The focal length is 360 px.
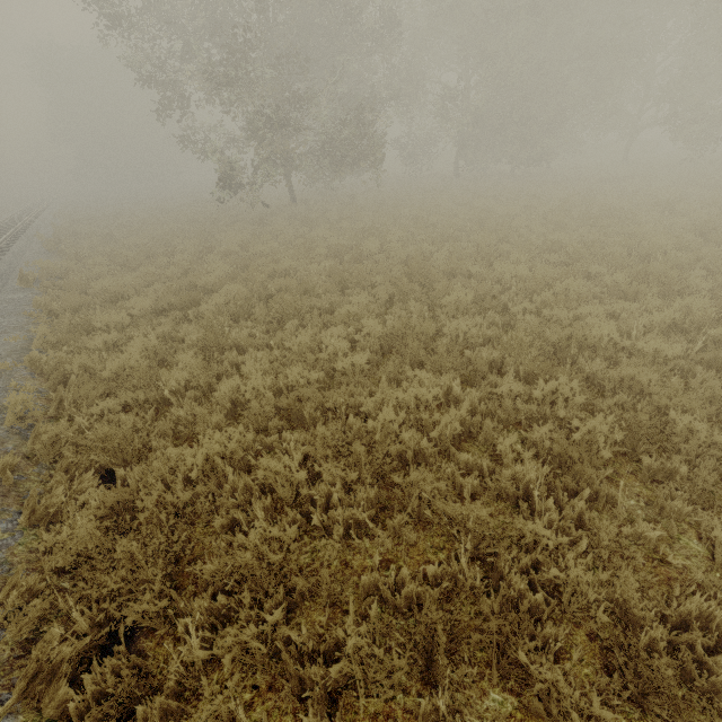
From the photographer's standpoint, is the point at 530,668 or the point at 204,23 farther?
the point at 204,23

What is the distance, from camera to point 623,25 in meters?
19.5

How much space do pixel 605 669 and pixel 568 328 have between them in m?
4.37

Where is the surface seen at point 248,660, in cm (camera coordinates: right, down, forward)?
(-82, 220, 265)

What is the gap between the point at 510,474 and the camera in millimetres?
3768

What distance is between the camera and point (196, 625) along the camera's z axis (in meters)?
2.79

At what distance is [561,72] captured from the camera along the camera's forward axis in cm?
2300

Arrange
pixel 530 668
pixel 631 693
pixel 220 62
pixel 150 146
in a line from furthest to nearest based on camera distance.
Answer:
pixel 150 146 → pixel 220 62 → pixel 631 693 → pixel 530 668

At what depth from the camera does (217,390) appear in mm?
5883

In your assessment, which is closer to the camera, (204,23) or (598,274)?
(598,274)

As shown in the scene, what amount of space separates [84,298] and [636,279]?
13497mm

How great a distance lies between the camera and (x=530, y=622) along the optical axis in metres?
2.88

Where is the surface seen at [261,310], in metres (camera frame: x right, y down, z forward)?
(-2.15, -1.08, 7.79)

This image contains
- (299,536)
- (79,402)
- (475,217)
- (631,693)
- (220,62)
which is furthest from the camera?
(220,62)

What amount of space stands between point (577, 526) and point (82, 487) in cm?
514

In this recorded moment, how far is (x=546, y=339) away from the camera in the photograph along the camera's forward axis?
20.4 feet

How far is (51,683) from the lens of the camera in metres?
2.62

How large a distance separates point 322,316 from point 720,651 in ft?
23.4

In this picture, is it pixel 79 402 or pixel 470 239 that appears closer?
pixel 79 402

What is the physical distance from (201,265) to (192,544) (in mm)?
10538

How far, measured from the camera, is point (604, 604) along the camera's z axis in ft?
8.41

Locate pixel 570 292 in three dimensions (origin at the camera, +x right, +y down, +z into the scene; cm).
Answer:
(418, -136, 721)
